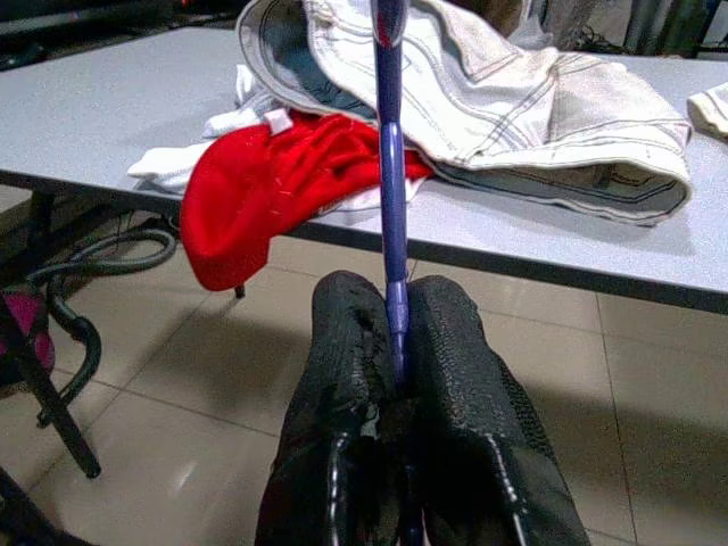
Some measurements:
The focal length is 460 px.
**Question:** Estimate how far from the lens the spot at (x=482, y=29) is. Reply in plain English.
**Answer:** Estimated at 45.5 cm.

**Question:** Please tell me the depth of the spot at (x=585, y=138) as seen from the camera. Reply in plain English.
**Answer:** About 31.7 cm.

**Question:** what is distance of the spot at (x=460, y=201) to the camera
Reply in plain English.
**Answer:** Close to 33.1 cm.

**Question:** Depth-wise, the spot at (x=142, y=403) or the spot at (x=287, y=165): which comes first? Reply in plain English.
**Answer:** The spot at (x=287, y=165) is the nearer one.

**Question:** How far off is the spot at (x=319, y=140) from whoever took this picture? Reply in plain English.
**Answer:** Its depth is about 33.6 cm.

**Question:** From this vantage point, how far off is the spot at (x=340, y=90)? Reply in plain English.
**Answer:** Somewhere near 35.9 cm.

